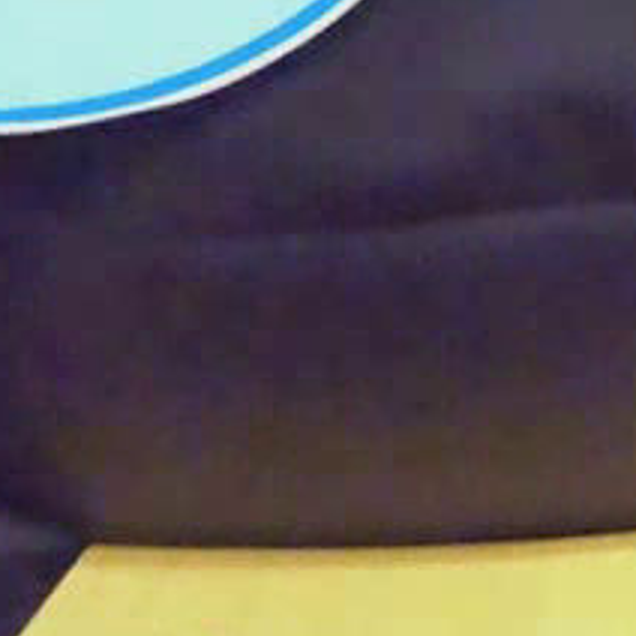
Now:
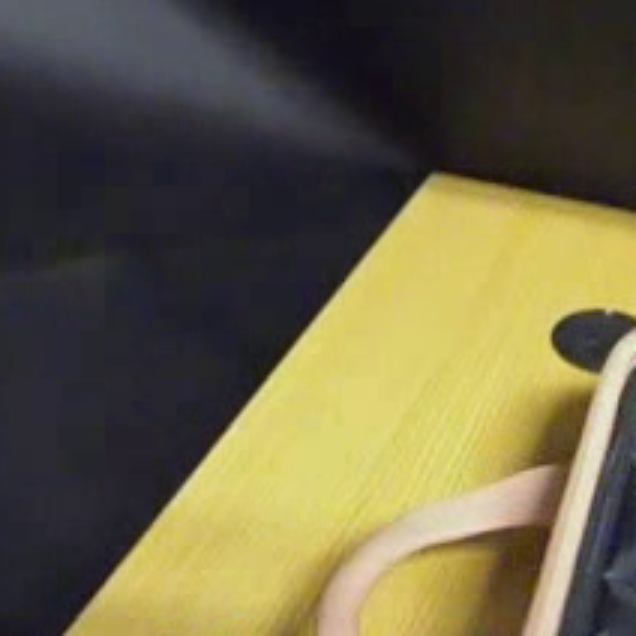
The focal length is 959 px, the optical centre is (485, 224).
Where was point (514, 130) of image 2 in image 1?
[85, 514]
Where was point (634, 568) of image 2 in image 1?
out of view
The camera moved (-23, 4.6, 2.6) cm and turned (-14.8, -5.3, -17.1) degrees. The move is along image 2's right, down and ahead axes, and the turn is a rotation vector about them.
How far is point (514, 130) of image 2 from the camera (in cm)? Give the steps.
In image 1: (85, 514)
Lens distortion: too large to triangulate
Depth by eye ≈ 52.9 cm
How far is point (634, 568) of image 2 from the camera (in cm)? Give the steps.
In image 1: out of view, so can't triangulate
Depth by eye ≈ 30.2 cm
